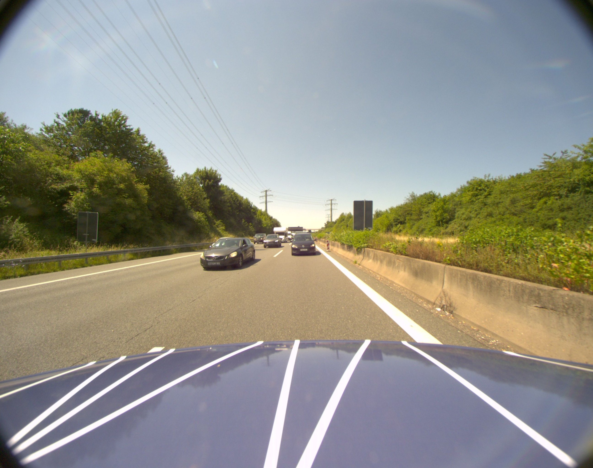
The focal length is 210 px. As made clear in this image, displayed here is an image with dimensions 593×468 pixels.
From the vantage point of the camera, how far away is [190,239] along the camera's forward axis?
30632 millimetres

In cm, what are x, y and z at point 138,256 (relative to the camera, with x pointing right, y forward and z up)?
(-1230, 1604, -159)

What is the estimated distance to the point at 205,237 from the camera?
3488 cm

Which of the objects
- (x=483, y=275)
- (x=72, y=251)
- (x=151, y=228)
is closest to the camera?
(x=483, y=275)

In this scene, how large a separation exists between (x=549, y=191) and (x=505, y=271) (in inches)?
1310

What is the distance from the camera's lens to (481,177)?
3504cm

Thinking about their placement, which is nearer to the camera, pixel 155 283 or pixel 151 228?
pixel 155 283

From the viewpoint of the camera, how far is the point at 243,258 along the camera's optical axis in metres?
10.4

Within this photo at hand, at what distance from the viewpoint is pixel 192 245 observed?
79.3 ft

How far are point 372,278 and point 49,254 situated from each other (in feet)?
55.7

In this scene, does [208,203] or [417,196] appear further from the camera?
[417,196]

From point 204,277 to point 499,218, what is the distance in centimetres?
3539

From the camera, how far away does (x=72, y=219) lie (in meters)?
16.3

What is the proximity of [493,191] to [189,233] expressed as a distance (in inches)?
1940

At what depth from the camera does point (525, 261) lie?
3.36m

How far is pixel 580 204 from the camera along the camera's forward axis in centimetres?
2020

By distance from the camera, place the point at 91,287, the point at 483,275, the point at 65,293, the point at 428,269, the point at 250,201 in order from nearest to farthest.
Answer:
the point at 483,275 → the point at 428,269 → the point at 65,293 → the point at 91,287 → the point at 250,201

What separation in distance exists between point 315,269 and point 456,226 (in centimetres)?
3596

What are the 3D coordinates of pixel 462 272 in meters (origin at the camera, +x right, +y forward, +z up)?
(3.04, 3.85, -0.67)

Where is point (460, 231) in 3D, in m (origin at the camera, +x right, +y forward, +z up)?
(25.49, 32.58, 0.81)

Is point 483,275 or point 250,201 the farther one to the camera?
point 250,201

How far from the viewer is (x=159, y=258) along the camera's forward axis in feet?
54.2

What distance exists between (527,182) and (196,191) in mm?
51750
